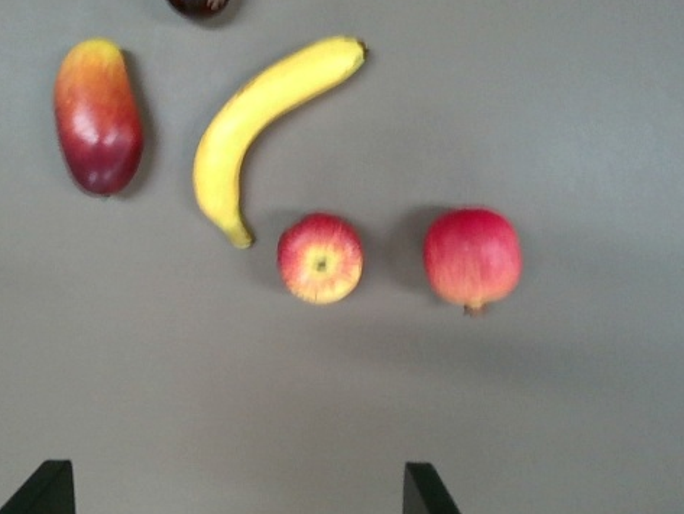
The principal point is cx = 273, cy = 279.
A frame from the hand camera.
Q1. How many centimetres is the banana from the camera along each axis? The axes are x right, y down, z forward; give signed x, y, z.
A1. 3.7, -16.6, 43.0

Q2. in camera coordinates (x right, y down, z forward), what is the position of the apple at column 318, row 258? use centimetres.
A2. 3.5, -1.7, 43.6

